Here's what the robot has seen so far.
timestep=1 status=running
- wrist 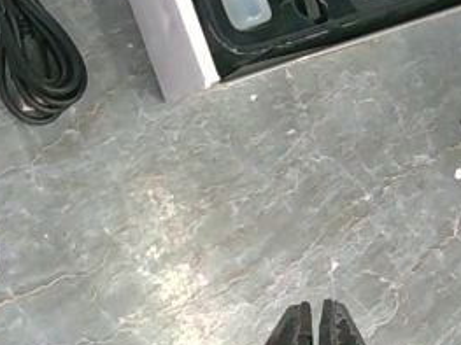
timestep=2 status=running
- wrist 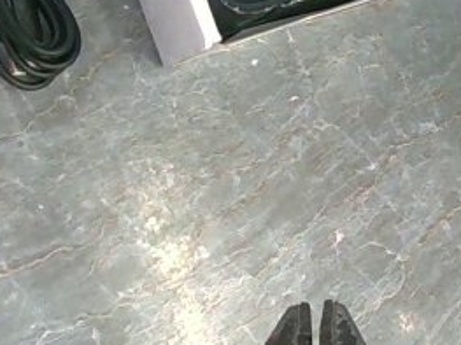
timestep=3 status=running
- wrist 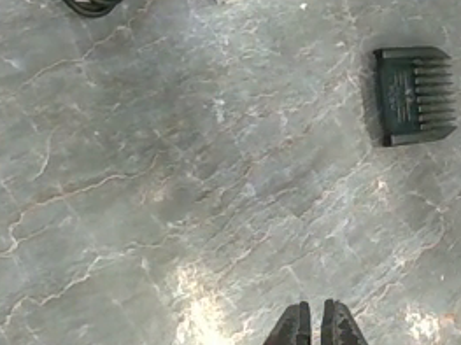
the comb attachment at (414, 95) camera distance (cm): 35
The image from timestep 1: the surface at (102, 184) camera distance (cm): 32
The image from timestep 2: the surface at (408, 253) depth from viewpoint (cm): 37
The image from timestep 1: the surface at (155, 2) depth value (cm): 29
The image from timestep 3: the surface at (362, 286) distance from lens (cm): 35
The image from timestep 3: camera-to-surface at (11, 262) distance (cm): 29
